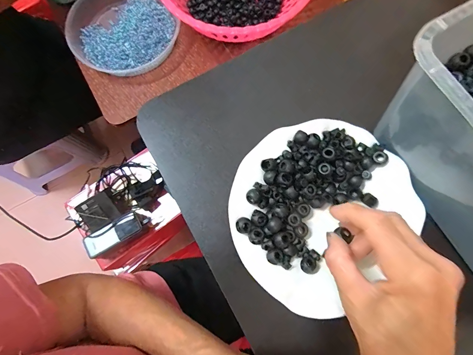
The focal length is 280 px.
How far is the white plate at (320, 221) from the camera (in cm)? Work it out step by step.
Edge pixels: (398, 156), (265, 290)
Real size ≈ 19.1 cm
Size in pixels = √((398 − 265)² + (290 − 156)²) = 189 px
Depth = focal length × real size / size in pixels = 280 × 19.1 / 189 = 28.3 cm
